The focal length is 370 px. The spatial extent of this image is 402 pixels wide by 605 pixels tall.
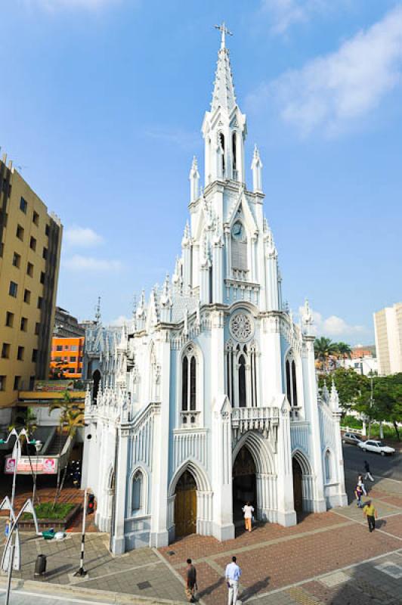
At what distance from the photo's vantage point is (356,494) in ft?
80.6

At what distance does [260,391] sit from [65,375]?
3295 cm

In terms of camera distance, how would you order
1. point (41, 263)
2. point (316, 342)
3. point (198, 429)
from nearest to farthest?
1. point (198, 429)
2. point (41, 263)
3. point (316, 342)

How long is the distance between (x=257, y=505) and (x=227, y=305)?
11866mm

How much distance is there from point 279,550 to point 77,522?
1162 centimetres

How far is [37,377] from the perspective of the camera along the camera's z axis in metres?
38.0

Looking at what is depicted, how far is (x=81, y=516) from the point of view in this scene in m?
22.6

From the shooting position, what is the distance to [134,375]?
22.3m

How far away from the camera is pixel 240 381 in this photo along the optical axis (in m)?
22.8

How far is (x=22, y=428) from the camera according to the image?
31547 millimetres

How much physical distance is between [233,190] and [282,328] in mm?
10001

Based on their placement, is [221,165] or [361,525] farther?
[221,165]

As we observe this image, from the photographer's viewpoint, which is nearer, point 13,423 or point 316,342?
point 13,423

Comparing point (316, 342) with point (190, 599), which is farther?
point (316, 342)

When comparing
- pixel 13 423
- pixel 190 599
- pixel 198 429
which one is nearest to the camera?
pixel 190 599

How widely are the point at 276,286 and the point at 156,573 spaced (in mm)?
16566

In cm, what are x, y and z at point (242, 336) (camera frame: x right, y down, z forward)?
(258, 215, 2306)

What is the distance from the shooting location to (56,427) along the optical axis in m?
32.7

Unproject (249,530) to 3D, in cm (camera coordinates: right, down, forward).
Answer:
(263, 1228, 1983)

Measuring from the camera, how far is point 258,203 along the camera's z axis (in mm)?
26109

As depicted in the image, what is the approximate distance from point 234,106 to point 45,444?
99.9 ft

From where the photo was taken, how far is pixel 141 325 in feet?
89.1

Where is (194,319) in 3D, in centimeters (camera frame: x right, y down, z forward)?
(-37, 99, 2142)
